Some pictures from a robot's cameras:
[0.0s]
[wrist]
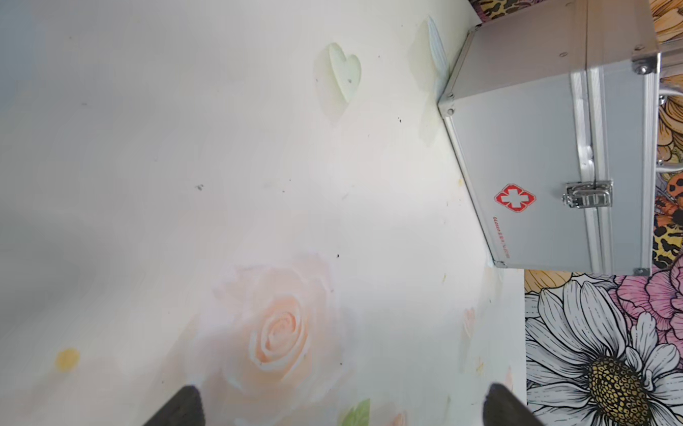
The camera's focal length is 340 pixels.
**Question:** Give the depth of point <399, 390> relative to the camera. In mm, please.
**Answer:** 265 mm

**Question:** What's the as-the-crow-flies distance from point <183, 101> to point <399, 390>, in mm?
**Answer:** 239 mm

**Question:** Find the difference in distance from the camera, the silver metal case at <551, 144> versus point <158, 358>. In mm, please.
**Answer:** 183 mm

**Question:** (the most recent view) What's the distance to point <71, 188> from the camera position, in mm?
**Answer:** 113 mm

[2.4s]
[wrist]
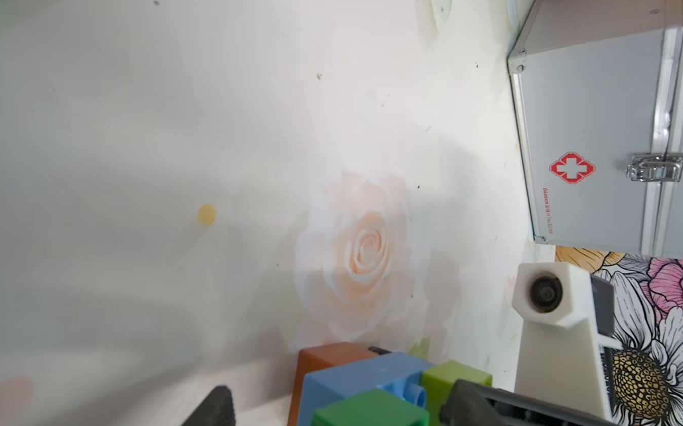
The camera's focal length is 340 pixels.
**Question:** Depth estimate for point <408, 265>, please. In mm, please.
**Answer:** 204 mm

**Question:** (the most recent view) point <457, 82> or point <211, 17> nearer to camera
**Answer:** point <211, 17>

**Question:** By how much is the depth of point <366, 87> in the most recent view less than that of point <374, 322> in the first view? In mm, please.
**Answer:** 79 mm

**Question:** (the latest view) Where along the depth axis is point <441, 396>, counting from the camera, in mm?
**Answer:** 141 mm

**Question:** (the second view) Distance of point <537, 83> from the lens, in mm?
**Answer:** 322 mm

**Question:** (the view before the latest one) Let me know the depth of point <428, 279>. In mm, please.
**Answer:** 312 mm

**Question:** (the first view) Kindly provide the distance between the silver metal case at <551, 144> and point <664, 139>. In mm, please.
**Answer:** 421 mm

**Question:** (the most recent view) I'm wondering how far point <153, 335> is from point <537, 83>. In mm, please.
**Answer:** 360 mm

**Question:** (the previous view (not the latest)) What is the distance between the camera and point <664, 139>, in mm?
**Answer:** 556 mm

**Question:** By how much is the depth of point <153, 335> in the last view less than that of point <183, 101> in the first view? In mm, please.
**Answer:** 46 mm

